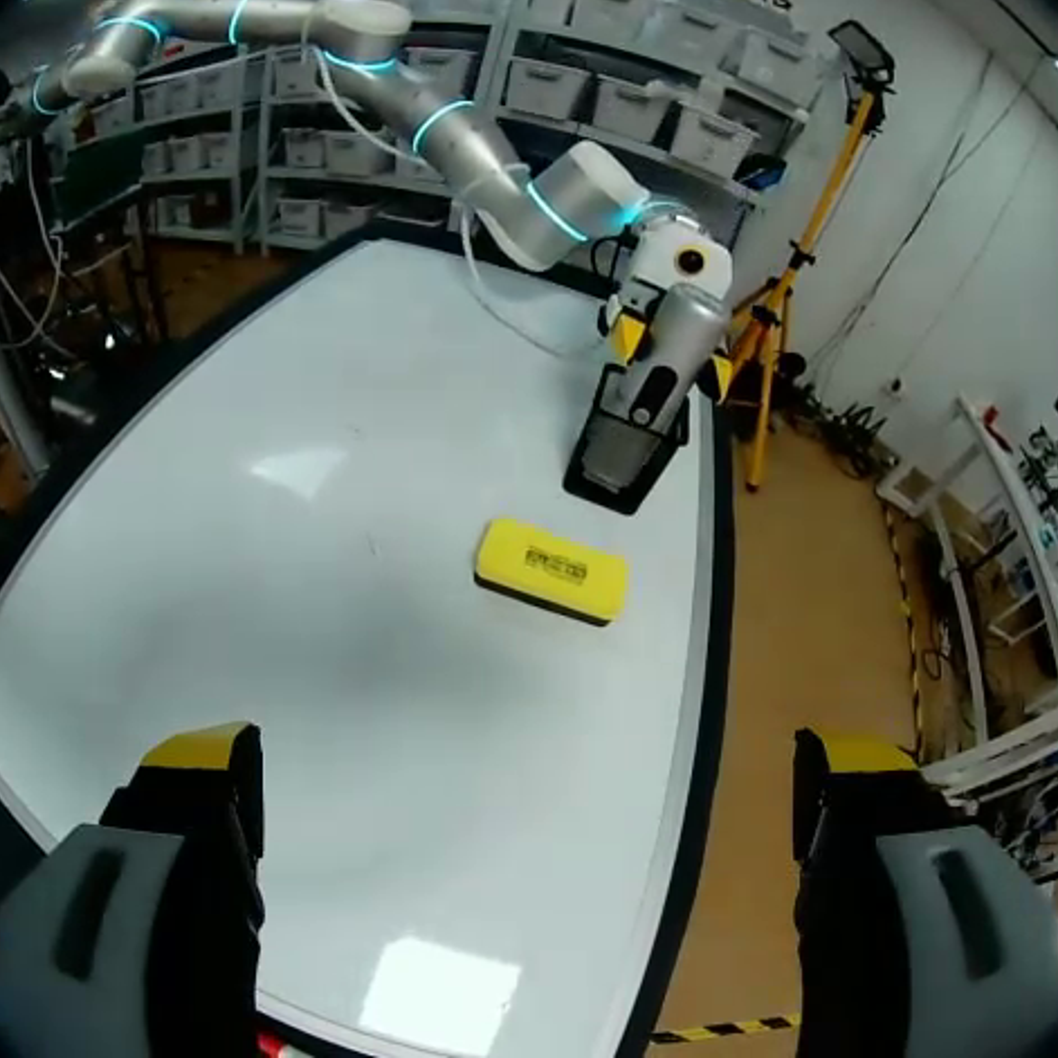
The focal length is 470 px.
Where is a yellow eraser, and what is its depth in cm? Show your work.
Location: (564, 576)
Opposite edges: (479, 546), (624, 596)
Span in pixels = √((624 − 479)² + (596 − 546)²) = 153 px
Real span ≈ 11.0 cm
Distance from the camera = focal length × real span / span in pixels = 470 × 11.0 / 153 = 33.8 cm
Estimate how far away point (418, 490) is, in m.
0.384
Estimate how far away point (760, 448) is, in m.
1.709
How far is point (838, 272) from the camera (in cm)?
174.2
